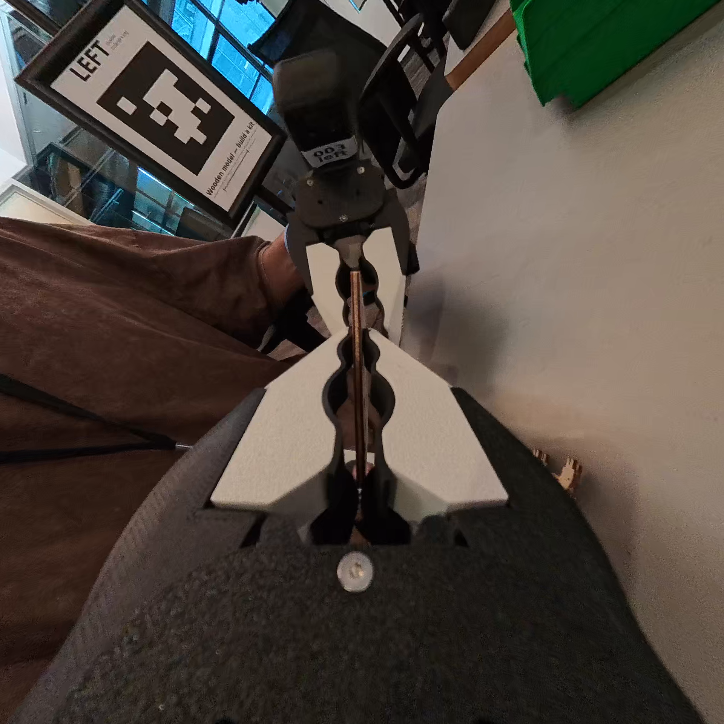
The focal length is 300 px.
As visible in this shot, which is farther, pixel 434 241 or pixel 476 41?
pixel 476 41

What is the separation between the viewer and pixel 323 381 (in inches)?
3.83

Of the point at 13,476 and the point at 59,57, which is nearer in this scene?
the point at 13,476

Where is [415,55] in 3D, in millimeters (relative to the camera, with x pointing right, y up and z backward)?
(581, 3336, -3307)

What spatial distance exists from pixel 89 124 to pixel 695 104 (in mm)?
703

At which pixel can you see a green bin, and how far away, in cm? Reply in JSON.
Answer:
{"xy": [611, 43], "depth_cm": 24.4}

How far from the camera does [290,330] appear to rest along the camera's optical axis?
1.773ft

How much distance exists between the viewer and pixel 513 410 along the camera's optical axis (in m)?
0.210

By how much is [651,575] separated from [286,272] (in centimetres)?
44.9

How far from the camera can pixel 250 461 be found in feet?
0.239

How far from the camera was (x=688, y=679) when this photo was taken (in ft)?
0.375

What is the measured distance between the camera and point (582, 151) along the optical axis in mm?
262

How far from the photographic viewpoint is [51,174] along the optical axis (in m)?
3.033

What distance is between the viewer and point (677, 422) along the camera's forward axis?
14.6 centimetres

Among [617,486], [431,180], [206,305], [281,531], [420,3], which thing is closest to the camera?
[281,531]

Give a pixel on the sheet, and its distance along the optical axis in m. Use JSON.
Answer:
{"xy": [355, 298], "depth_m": 0.130}

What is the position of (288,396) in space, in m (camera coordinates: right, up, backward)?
(-0.022, -0.010, -0.092)

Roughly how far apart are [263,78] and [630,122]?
509.0 centimetres

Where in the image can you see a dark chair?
(403,98)

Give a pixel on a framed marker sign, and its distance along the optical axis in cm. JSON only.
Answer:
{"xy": [157, 117], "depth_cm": 50.1}

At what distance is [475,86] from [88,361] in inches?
25.69
